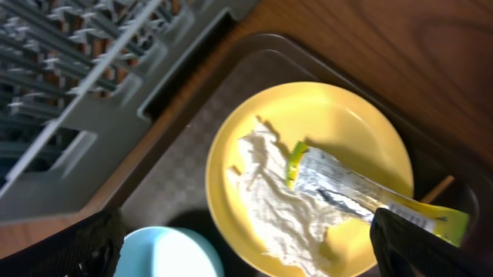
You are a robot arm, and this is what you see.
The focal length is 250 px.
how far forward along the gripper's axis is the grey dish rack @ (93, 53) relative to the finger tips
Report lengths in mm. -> 260 millimeters
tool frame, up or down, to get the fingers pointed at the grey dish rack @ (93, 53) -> Up
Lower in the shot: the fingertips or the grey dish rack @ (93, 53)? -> The fingertips
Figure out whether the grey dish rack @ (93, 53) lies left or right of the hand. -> Left
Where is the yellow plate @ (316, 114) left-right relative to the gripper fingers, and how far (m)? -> Right: 0.070 meters
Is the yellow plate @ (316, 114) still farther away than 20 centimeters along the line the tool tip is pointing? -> No
